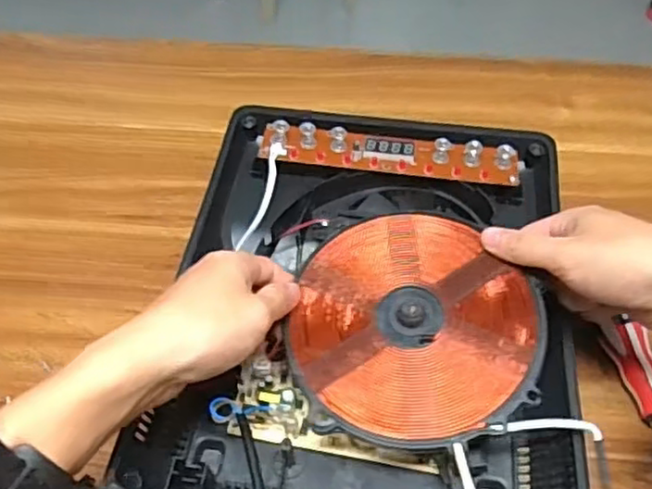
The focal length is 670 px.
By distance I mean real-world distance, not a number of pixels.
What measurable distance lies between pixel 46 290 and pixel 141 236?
0.087 metres

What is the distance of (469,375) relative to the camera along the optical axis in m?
0.392

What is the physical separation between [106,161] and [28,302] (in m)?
0.164

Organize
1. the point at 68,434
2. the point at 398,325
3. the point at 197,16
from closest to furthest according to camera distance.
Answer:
the point at 68,434 → the point at 398,325 → the point at 197,16

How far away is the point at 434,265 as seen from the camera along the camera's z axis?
43.5cm

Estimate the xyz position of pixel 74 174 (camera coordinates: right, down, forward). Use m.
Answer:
(-0.234, -0.065, 0.621)

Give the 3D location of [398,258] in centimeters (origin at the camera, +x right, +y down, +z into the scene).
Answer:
(4.8, 0.9, 44.1)

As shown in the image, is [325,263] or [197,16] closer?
[325,263]

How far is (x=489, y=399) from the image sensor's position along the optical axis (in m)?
0.382

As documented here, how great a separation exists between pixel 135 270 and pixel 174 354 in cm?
23.8

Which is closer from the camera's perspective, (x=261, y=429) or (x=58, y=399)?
(x=58, y=399)

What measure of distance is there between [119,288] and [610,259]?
1.208ft

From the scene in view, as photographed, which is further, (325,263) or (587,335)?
(587,335)

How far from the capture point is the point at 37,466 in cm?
29.4

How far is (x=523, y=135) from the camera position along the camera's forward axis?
565 mm

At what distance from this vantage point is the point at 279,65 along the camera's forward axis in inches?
27.91

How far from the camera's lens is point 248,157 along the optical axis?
58.0 centimetres

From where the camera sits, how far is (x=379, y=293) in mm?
429

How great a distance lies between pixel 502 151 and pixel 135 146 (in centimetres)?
34.4

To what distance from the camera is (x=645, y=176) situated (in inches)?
24.19

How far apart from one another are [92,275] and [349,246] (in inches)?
9.09

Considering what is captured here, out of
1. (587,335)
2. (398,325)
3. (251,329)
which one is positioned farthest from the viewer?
(587,335)

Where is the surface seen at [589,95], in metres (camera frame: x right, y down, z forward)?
(0.269, -0.152, 0.681)
